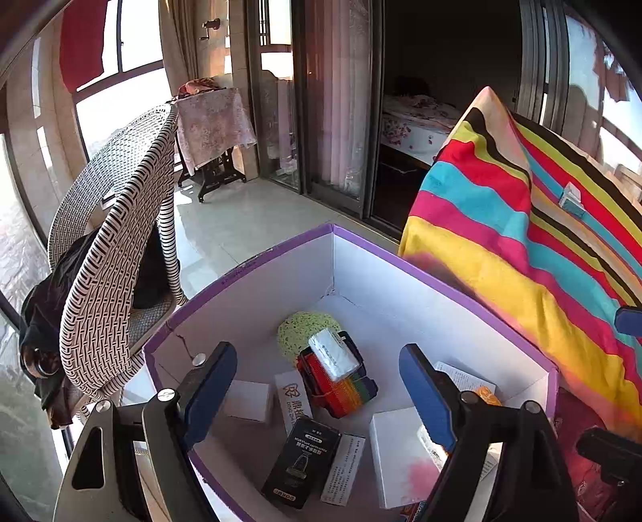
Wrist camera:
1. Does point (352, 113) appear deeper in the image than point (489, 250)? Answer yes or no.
yes
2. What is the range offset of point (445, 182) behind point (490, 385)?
Close to 5.5 centimeters.
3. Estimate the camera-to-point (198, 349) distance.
Roughly 22.2 centimeters from the viewpoint.
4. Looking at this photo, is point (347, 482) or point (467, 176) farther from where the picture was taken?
That would be point (467, 176).
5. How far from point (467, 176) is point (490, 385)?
Roughly 24.1 centimeters.
